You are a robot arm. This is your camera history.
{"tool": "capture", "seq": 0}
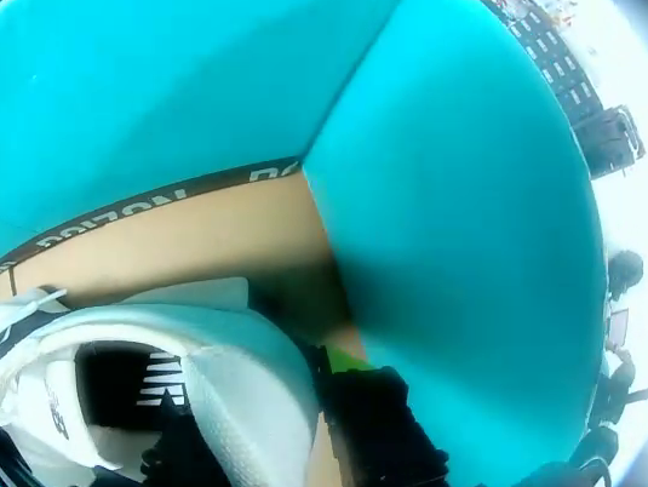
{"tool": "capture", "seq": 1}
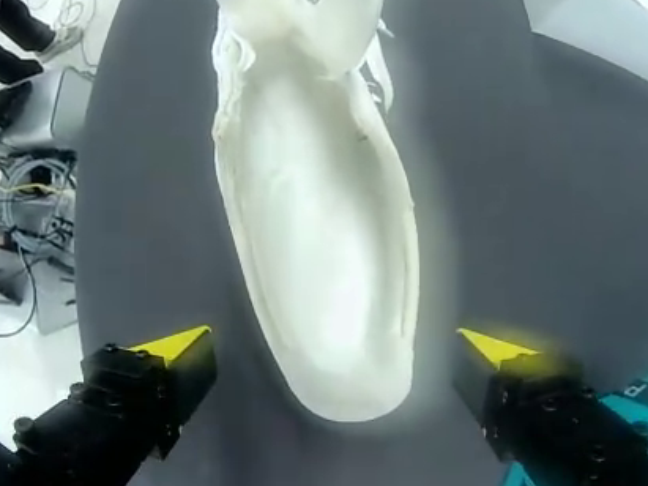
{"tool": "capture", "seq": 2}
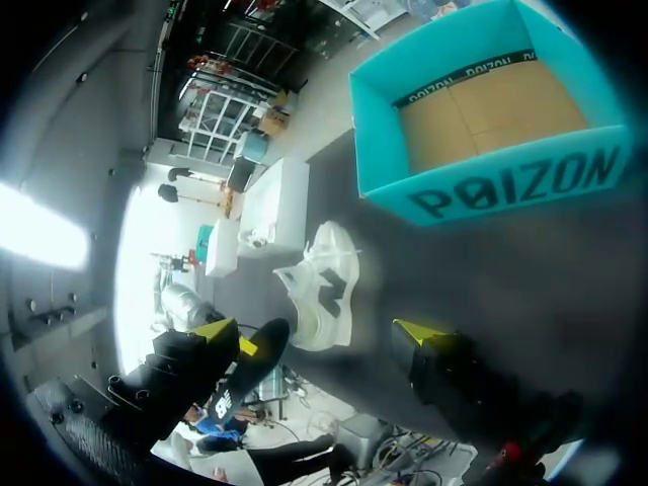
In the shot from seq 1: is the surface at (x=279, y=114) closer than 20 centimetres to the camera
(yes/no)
yes

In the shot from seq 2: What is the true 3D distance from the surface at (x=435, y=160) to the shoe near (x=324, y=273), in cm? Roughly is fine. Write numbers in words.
thirty-one centimetres

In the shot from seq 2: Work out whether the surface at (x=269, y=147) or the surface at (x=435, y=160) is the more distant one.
the surface at (x=269, y=147)

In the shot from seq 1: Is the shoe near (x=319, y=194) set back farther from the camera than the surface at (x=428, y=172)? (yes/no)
no

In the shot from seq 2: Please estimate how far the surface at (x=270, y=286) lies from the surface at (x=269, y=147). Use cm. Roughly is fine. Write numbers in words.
three hundred twenty-eight centimetres

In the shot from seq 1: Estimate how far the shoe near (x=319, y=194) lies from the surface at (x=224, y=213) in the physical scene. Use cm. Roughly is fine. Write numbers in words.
ten centimetres

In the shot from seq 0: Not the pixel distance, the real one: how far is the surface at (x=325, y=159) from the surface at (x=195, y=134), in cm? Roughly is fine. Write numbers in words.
seven centimetres

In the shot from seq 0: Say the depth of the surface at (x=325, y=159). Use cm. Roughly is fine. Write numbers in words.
thirteen centimetres

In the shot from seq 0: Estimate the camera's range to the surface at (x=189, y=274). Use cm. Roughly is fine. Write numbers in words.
thirteen centimetres

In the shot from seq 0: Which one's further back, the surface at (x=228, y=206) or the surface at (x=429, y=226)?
the surface at (x=228, y=206)

